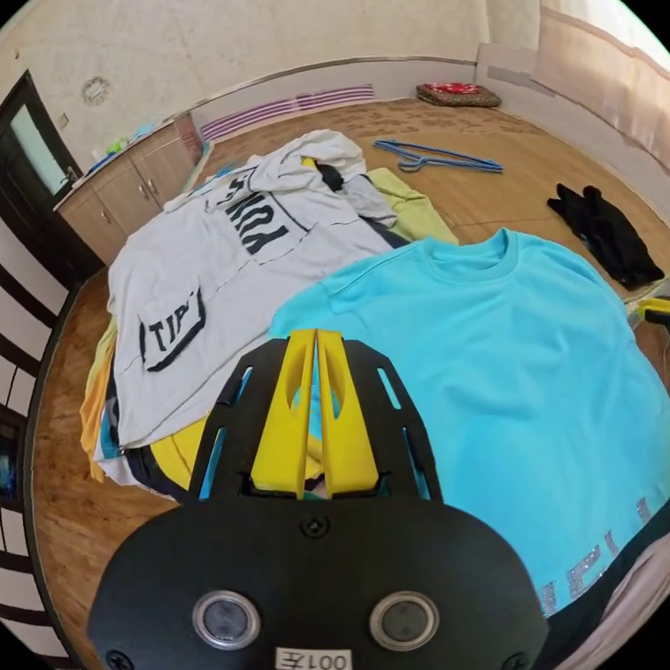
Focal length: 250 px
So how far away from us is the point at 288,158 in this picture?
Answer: 0.480 m
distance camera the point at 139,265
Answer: 0.469 m
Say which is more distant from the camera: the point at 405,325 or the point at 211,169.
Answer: The point at 211,169
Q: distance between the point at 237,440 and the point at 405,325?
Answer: 0.301 m
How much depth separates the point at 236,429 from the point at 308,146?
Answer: 0.412 m
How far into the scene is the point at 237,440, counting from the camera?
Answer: 0.069 m
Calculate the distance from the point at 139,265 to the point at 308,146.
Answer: 0.492 m
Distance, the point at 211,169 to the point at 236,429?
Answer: 1.655 m
